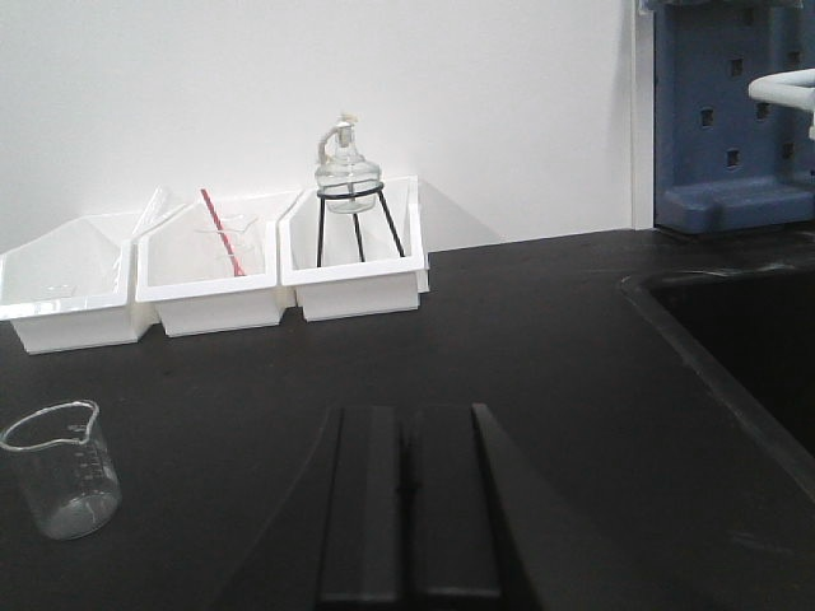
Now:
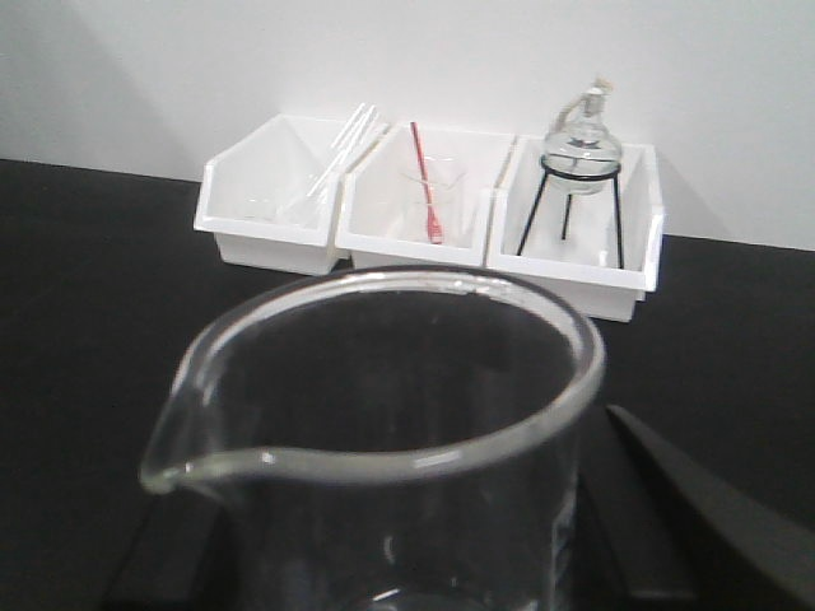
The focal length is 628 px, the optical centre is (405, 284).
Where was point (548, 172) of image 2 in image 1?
[324, 198]
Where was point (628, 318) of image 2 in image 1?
[416, 305]
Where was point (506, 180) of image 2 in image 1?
[289, 213]
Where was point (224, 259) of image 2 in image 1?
[29, 350]
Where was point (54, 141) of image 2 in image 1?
out of view
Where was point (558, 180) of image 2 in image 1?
[334, 203]
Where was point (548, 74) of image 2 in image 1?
[314, 133]
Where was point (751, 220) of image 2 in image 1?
[513, 222]
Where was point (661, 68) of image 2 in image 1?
[402, 111]
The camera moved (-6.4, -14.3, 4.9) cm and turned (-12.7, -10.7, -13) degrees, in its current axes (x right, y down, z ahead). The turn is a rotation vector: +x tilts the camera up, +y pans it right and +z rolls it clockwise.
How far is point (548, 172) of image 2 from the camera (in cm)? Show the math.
Match in image 1: (324, 198)
Lens distortion: small
Without the rotation = (324, 198) rotated by (12.7, 10.7, 13) degrees = (479, 47)
Disparity in y = 47 - 172 = -125 px
Pixels from centre = 47 - 284 = -237 px
Depth = (focal length * move down - pixels from centre * move ahead) / disparity = (628 * (-14.3) - (-237) * 4.9) / (-125) = (-8980.4 - (-1161.3)) / (-125) = -7819.1 / (-125) = 62.6 cm
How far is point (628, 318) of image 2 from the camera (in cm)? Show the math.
Match in image 1: (416, 305)
Lens distortion: small
Without the rotation = (416, 305) rotated by (12.7, 10.7, 13) degrees = (547, 180)
Disparity in y = 180 - 318 = -138 px
Pixels from centre = 180 - 284 = -104 px
Depth = (focal length * move down - pixels from centre * move ahead) / disparity = (628 * (-14.3) - (-104) * 4.9) / (-138) = (-8980.4 - (-509.6)) / (-138) = -8470.8 / (-138) = 61.4 cm
